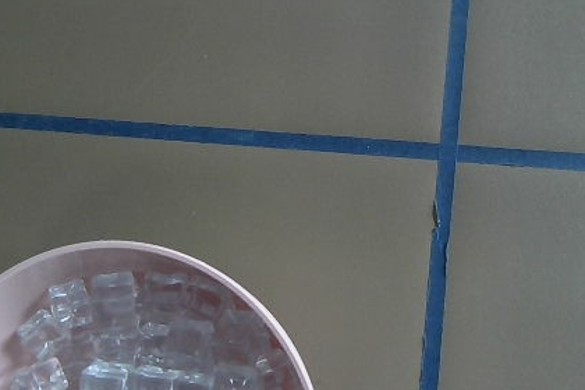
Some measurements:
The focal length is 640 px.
Side to side, the width of the ice at pixel [71, 304] is about 2.1cm.
The camera sees the ice at pixel [71, 304] at a depth of 34.2cm.
